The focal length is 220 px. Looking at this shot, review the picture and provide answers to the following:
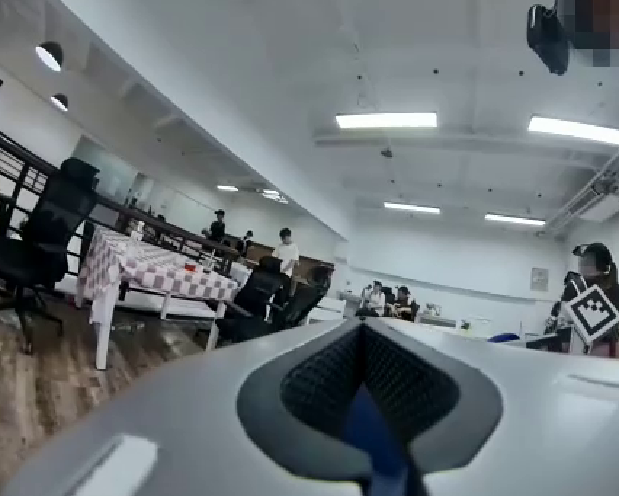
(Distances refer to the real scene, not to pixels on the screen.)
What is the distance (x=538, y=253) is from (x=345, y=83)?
578.5 centimetres

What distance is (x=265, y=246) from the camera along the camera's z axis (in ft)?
21.476

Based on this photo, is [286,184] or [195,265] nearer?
[195,265]

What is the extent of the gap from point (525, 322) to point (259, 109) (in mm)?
6829

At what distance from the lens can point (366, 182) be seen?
16.273 feet

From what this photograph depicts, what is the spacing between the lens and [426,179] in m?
3.963

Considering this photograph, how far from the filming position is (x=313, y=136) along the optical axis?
3976mm

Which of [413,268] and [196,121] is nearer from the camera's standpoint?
[196,121]

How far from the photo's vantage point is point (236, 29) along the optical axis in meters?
2.040

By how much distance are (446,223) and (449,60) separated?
4.115 m

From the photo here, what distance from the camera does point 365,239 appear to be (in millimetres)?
5978

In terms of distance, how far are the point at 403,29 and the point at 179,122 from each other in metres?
5.811

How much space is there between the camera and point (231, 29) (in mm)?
2001

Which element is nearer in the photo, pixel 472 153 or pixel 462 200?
pixel 472 153

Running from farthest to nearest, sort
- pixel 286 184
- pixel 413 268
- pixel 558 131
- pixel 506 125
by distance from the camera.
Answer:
pixel 413 268 > pixel 286 184 > pixel 506 125 > pixel 558 131

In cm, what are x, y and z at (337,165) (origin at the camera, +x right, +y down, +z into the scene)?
(60.0, -188.1, 471.3)

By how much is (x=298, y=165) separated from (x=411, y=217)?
3.423 metres

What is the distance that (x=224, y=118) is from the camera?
2496mm

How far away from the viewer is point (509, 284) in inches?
151.37

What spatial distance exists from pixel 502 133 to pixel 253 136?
12.264ft

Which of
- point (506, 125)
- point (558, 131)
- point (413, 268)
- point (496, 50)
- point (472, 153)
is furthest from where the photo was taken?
point (413, 268)

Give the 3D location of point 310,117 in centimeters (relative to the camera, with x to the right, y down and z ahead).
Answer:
(-7.0, -236.1, 357.9)

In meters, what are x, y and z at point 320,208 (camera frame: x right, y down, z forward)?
(0.221, -0.850, 4.728)
